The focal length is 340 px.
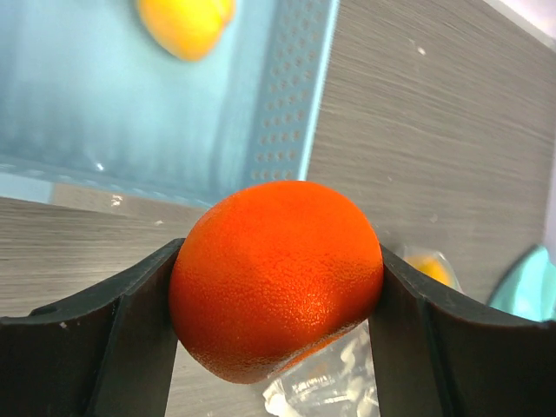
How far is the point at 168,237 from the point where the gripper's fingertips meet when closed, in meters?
0.15

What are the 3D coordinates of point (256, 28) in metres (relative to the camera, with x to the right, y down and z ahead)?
(-0.019, -0.159, 0.297)

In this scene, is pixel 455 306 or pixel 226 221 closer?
pixel 455 306

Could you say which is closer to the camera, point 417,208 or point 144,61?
point 144,61

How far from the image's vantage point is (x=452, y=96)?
1.474 feet

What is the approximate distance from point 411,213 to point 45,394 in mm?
421

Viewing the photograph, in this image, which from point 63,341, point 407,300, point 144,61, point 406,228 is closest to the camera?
point 63,341

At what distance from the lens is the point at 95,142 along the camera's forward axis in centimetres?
24.2

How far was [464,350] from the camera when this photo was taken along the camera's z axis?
6.4 centimetres

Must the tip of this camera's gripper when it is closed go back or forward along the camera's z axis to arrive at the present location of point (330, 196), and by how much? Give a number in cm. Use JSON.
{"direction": "back", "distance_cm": 3.4}

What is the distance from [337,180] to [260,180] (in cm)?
11.4

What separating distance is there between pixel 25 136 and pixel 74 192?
0.09m

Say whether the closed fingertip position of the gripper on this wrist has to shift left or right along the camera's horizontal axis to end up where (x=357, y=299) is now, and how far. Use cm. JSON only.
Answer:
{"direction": "right", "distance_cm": 2.6}

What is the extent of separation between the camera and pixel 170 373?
0.399 feet

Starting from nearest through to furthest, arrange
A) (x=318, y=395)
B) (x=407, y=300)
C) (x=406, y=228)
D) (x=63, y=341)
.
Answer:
(x=63, y=341), (x=407, y=300), (x=318, y=395), (x=406, y=228)

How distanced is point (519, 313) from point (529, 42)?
1.421 ft

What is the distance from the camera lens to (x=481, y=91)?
0.48 m

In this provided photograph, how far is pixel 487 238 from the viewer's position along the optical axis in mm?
523

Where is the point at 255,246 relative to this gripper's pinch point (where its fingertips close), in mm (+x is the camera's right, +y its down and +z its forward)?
(-4, -6, -51)

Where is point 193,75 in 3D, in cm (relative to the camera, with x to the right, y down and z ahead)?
(-6.8, -10.9, 27.4)

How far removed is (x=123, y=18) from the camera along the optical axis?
245 millimetres

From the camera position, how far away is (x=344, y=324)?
0.10m

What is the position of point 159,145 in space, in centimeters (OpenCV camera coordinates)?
(-9.2, -5.0, 26.5)

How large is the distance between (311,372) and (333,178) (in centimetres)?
20.4

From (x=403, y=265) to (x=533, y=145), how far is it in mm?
619

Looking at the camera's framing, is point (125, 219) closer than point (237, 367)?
No

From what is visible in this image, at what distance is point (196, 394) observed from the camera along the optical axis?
0.980ft
